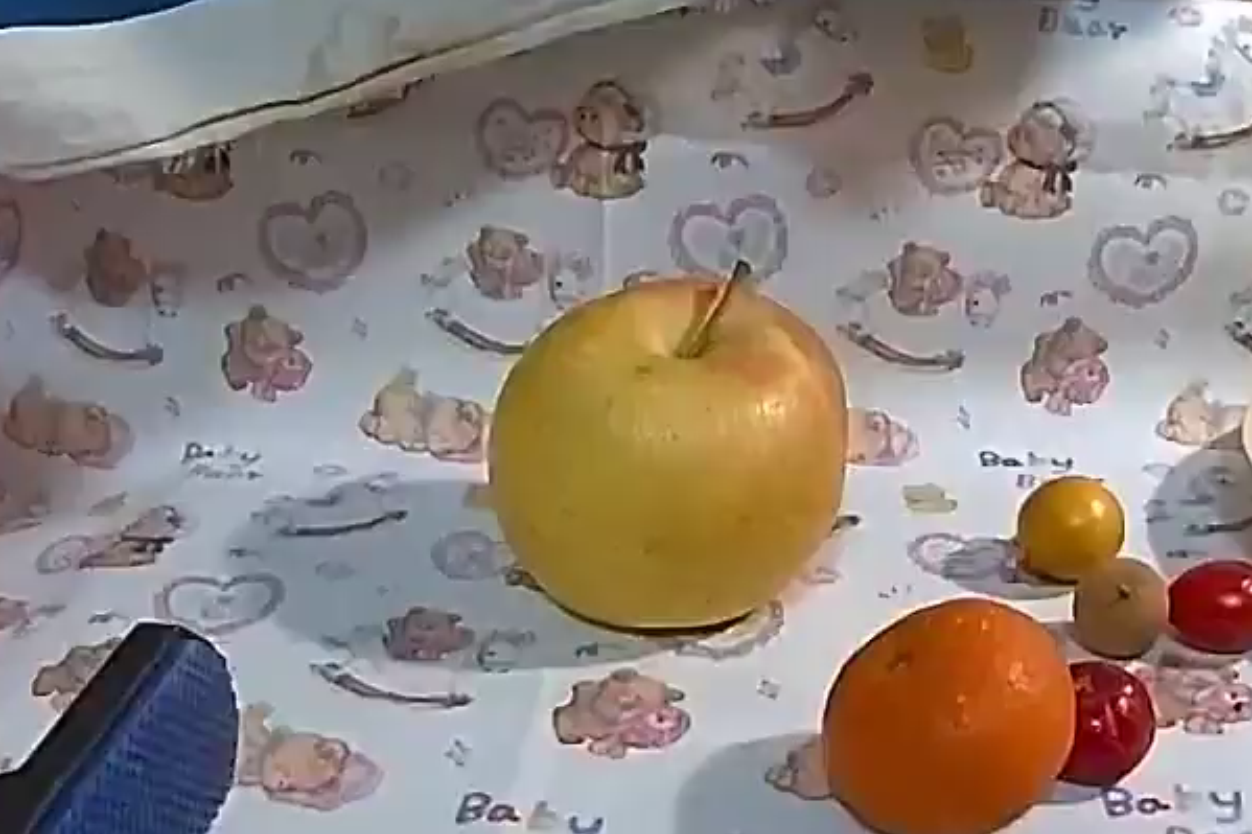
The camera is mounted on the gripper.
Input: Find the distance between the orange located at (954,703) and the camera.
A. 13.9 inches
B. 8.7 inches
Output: B
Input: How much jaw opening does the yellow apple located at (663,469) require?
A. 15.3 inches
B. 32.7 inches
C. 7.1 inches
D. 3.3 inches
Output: D
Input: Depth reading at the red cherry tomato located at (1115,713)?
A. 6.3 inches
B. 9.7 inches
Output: B
